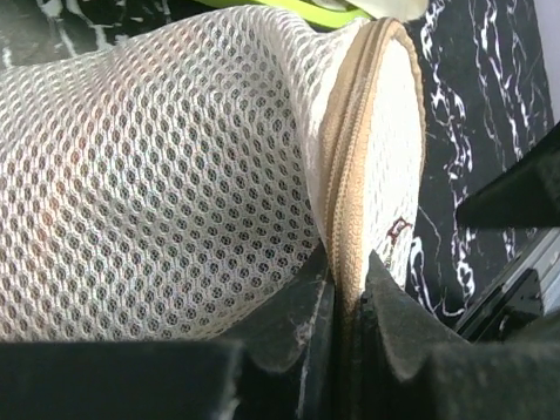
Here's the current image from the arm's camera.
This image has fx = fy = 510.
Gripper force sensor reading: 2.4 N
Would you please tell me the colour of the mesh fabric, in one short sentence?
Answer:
The mesh fabric is white.
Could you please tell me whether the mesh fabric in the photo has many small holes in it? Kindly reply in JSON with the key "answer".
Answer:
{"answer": "yes"}
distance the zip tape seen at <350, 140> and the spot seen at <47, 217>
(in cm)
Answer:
10 cm
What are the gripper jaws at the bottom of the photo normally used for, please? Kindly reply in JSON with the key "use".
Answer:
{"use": "grasping and holding objects"}
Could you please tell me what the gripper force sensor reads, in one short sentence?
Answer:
The gripper force sensor reads 2.4 N.
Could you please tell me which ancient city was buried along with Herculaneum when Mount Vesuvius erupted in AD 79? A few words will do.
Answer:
The city of Pompeii
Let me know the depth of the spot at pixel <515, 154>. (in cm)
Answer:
55 cm
